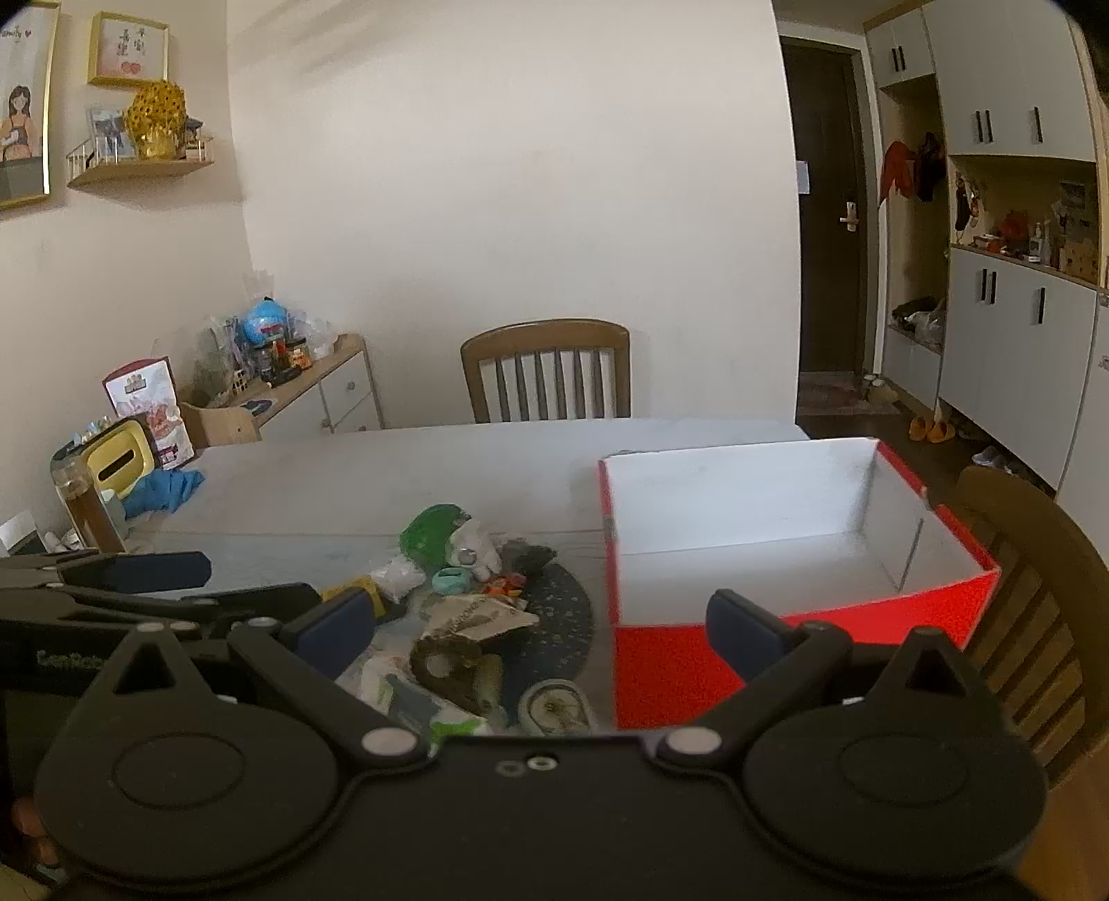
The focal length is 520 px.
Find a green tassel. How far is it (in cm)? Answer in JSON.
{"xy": [430, 534], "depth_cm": 50.2}
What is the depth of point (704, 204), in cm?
116.8
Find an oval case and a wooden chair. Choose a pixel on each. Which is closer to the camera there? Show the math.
Oval case: pixel (555, 707), depth: about 33.9 cm
Wooden chair: pixel (548, 371), depth: about 140.7 cm
Compare the depths: 33.9 < 140.7
Answer: oval case
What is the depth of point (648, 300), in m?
1.312
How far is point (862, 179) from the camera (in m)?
2.167
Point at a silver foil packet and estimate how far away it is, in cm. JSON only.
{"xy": [475, 615], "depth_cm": 37.9}
